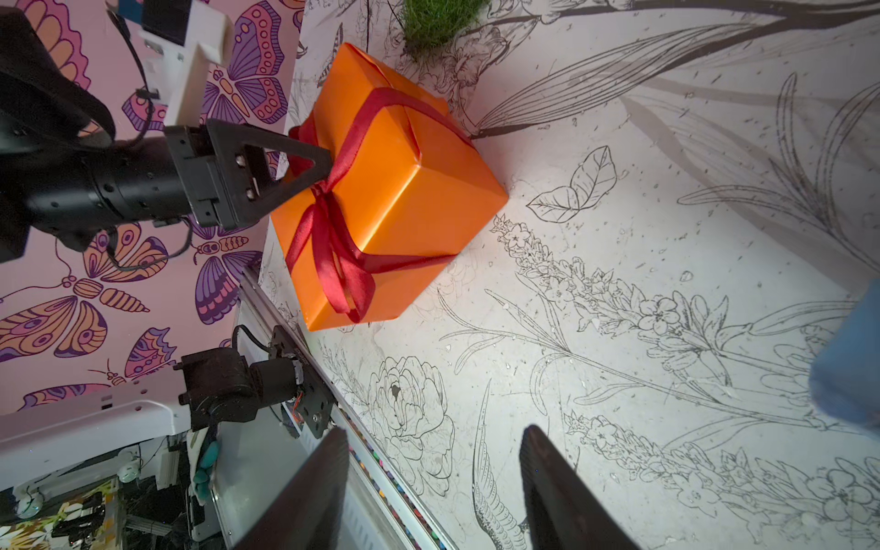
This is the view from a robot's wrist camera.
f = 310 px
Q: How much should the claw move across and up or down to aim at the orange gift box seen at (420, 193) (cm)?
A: Left 1.0 cm, up 3.9 cm.
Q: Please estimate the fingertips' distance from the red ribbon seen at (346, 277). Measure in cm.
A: 15.4 cm.
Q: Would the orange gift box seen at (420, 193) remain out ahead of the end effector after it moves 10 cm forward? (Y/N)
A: Y.
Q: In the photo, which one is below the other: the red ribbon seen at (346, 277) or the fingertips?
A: The fingertips.
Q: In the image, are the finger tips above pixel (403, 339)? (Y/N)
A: N.
